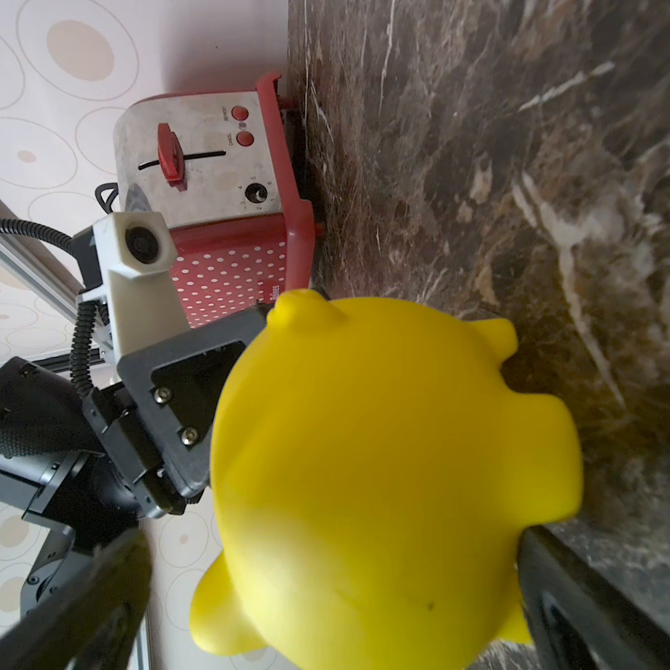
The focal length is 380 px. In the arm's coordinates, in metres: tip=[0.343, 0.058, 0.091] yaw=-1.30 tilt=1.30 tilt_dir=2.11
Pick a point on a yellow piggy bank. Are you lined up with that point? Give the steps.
Yellow piggy bank: pixel (388, 468)
Going straight down, the gripper lands at: (599, 463)
Gap right in the image ≈ -0.006 m
Gap up in the image ≈ 0.021 m
Image right, in the arm's axes = (cos(yaw), sin(yaw)) = (cos(-1.30), sin(-1.30)) = (0.267, -0.964)
Image up, in the arm's axes = (-sin(yaw), cos(yaw)) = (0.964, 0.267)
Move = gap right × image right + gap up × image up = -0.006 × (0.267, -0.964) + 0.021 × (0.964, 0.267) = (0.019, 0.011) m
Goal = tip + move = (0.343, 0.058) + (0.019, 0.011) = (0.362, 0.069) m
Length of the move = √(0.019² + 0.011²) = 0.022 m
Lined up (within 0.02 m)? 0.022 ≥ 0.02, so no
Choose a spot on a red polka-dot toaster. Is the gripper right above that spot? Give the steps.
Red polka-dot toaster: pixel (202, 157)
Going straight down, the gripper lands at: (599, 463)
Gap right in the image ≈ -0.348 m
Gap up in the image ≈ -0.016 m (measured in the arm's xy plane; from this camera angle, the point appears above the landing spot)
Image right, in the arm's axes = (cos(yaw), sin(yaw)) = (cos(-1.30), sin(-1.30)) = (0.267, -0.964)
Image up, in the arm's axes = (-sin(yaw), cos(yaw)) = (0.964, 0.267)
Move = gap right × image right + gap up × image up = -0.348 × (0.267, -0.964) + (-0.016) × (0.964, 0.267) = (-0.108, 0.331) m
Goal = tip + move = (0.343, 0.058) + (-0.108, 0.331) = (0.235, 0.389) m
Length of the move = √((-0.108)² + 0.331²) = 0.348 m
Lined up (within 0.02 m)? 0.348 ≥ 0.02, so no
